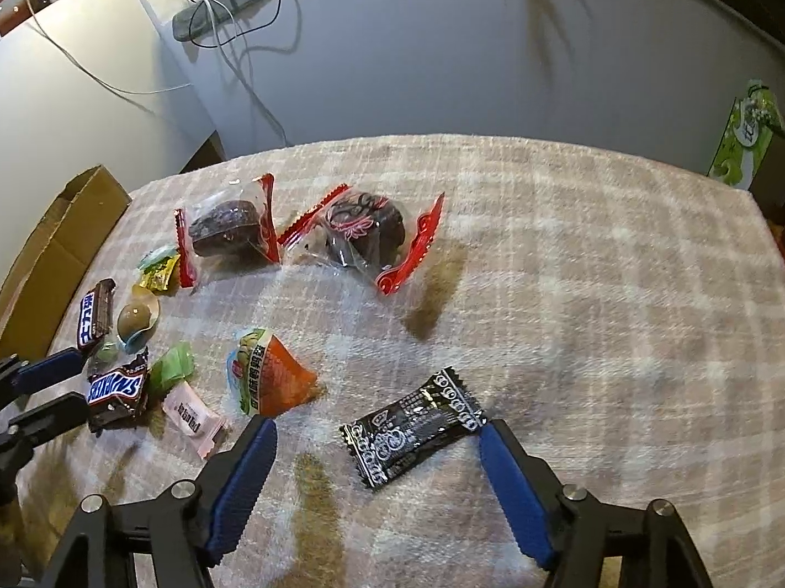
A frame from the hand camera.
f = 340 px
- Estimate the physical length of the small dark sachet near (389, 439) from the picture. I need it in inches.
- 2.0 inches
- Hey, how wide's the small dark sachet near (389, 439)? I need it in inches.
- 1.0 inches
